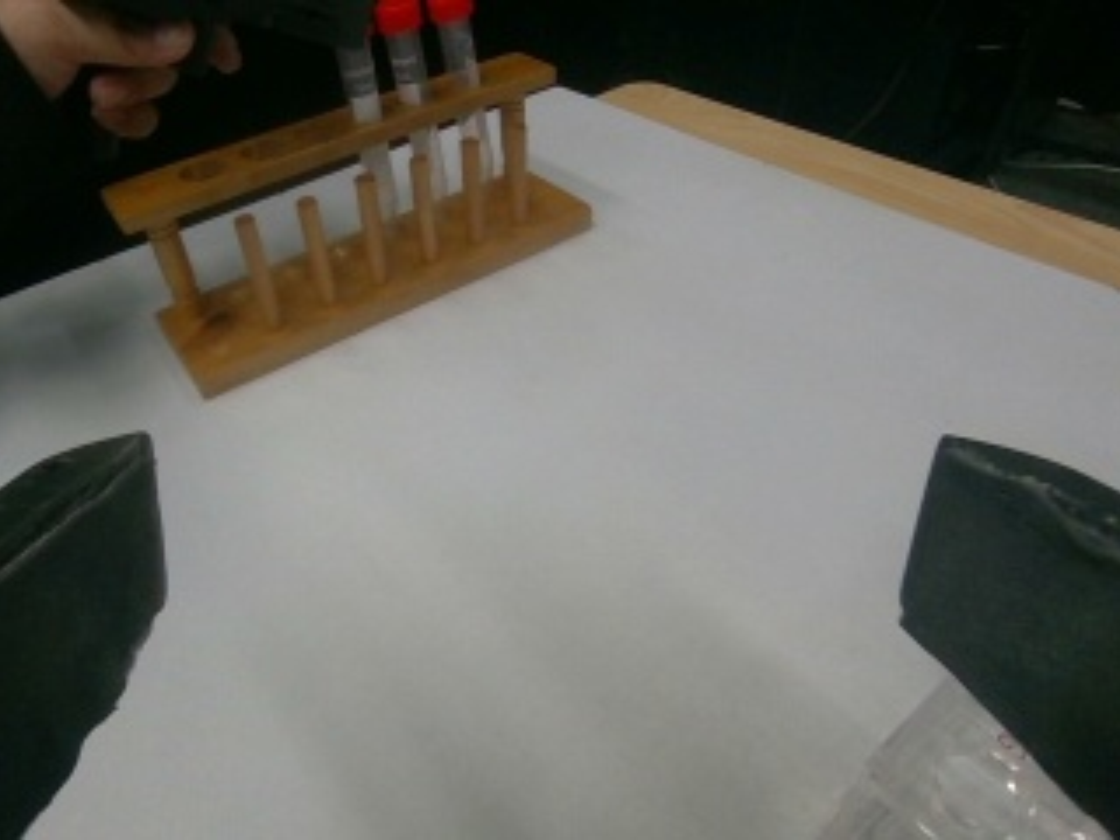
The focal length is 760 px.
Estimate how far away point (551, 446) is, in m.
0.320
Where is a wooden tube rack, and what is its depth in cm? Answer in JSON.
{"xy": [246, 323], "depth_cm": 37.9}
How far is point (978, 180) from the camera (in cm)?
148.0
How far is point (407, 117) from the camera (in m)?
0.371
